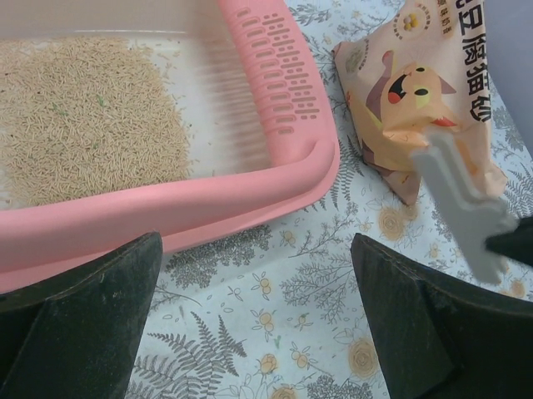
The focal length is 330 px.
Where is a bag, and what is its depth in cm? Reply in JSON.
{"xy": [413, 78], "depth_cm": 35.4}
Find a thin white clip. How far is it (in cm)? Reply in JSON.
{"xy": [476, 216], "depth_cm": 23.9}
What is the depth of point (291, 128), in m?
0.306
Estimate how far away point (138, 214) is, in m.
0.193
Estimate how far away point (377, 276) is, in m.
0.121
